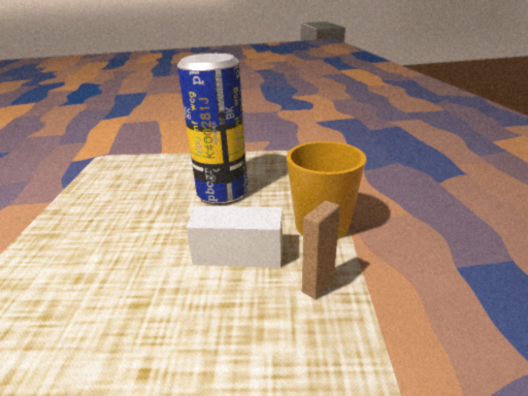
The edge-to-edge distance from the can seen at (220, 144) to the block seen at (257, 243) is 5.5 cm.
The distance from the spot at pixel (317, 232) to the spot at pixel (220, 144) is 14.4 cm.
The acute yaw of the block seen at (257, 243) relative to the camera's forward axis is 84°.
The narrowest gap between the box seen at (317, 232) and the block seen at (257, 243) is 2.8 cm.
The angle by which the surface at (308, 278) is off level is 90°.
